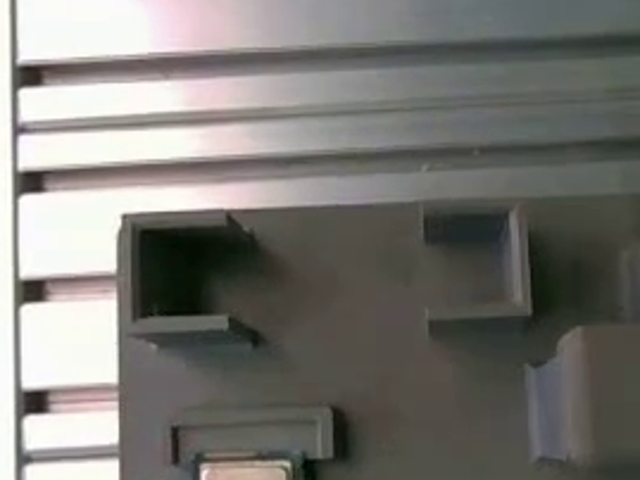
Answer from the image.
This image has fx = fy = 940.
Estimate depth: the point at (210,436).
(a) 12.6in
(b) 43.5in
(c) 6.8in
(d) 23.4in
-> a
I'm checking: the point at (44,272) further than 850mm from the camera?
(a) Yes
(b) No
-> b
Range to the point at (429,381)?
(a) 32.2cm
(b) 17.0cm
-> a
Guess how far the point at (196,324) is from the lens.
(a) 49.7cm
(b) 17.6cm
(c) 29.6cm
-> c
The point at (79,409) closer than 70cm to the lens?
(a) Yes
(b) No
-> a
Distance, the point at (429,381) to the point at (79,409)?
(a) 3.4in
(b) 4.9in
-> b
